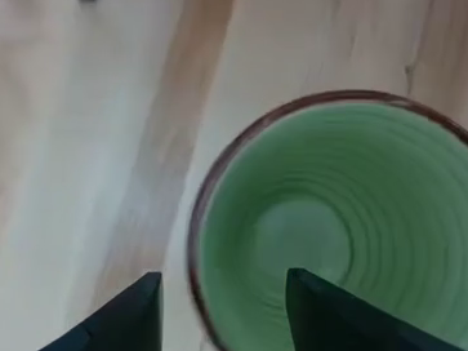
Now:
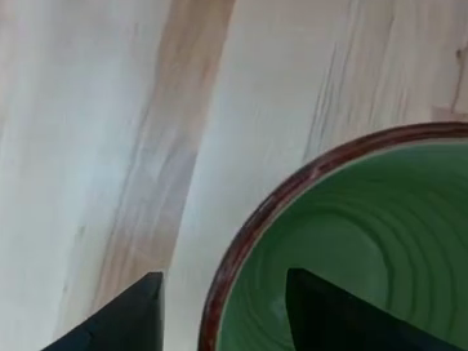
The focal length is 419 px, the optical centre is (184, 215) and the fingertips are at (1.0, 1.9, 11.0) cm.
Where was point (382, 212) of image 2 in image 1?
[343, 192]
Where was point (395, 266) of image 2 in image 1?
[355, 242]
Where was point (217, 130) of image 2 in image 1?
[211, 128]
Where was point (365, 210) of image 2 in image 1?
[330, 189]
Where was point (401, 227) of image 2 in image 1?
[359, 205]
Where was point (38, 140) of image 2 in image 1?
[62, 136]
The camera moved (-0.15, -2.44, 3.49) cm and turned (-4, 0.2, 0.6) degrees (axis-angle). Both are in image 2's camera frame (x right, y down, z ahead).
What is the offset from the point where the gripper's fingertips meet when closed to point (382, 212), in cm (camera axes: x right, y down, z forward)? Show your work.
Same point in image 1: (343, 192)
Lens distortion: small
With the camera's turn undone = (343, 192) rotated by (4, -0.2, -0.6) degrees = (342, 161)
Shift in y = 161 - 212 = -51 px
Pixels from centre = 161 - 215 = -54 px
Depth = (focal length · move down - pixels from centre · move ahead) / shift = (419 · (-2.44) - (-54) · 3.49) / (-51) = (-1022.36 - (-188.46)) / (-51) = -833.9 / (-51) = 16.4 cm
Right of the camera = (x - centre x) · depth / focal length = (382 - 184) · 16.4 / 419 = 7.7 cm
Down from the camera = (y - centre y) · depth / focal length = (212 - 215) · 16.4 / 419 = -0.1 cm
From the fingertips = (right, down, depth) - fingertips = (7.7, -0.1, 16.4) - (1.0, 1.9, 11.0) = (6.7, -2.0, 5.4) cm
Between the fingers? no
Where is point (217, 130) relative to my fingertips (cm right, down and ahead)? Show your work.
Same point in image 1: (211, 128)
Lens distortion: small
With the camera's turn undone = (211, 128) rotated by (4, -0.2, -0.6) degrees = (209, 97)
Shift in y = 97 - 130 = -33 px
Pixels from centre = 97 - 215 = -118 px
Depth = (focal length · move down - pixels from centre · move ahead) / shift = (419 · (-2.44) - (-118) · 3.49) / (-33) = (-1022.36 - (-411.82)) / (-33) = -610.54 / (-33) = 18.5 cm
Right of the camera = (x - centre x) · depth / focal length = (217 - 184) · 18.5 / 419 = 1.5 cm
Down from the camera = (y - centre y) · depth / focal length = (130 - 215) · 18.5 / 419 = -3.8 cm
From the fingertips = (right, down, depth) - fingertips = (1.5, -3.8, 18.5) - (1.0, 1.9, 11.0) = (0.5, -5.7, 7.5) cm
Between the fingers? no
